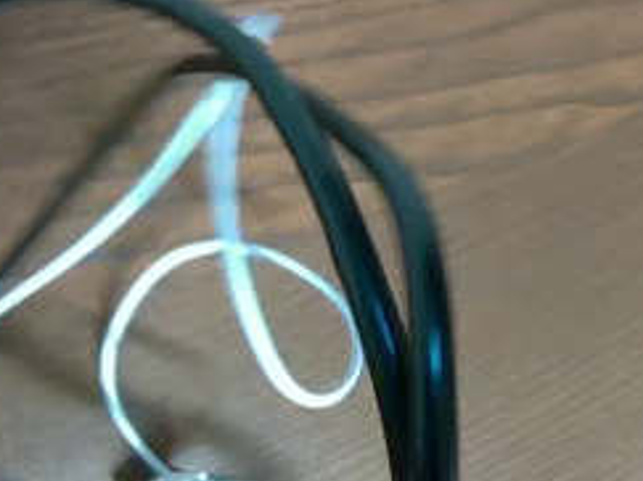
Looking at this photo, what's the depth of the spot at x=152, y=323? Use centimeters. Roughly is fine. Answer: Around 29 centimetres.
Looking at this photo, what's the depth of the spot at x=567, y=104? Use centimeters. Roughly is fine. Answer: Around 35 centimetres.
Looking at this photo, what's the depth of the spot at x=93, y=469? Use centimeters. Roughly is fine. Answer: Around 28 centimetres.
Looking at this photo, what's the depth of the spot at x=554, y=40? Use centimeters. Roughly is fine. Answer: Around 36 centimetres.
Looking at this photo, what's the depth of the spot at x=75, y=342? Use centimeters. Roughly is fine. Answer: Around 28 centimetres.
Looking at this photo, what's the depth of the spot at x=271, y=220? Use centimeters. Roughly is fine. Answer: Around 31 centimetres.
What distance is the spot at x=257, y=297 from the camera at? Use centimeters. Roughly is fine. Answer: Around 30 centimetres.
How far is the spot at x=152, y=323 from the spot at x=93, y=469? Use centimeters. Roughly is fine. Answer: Around 5 centimetres.
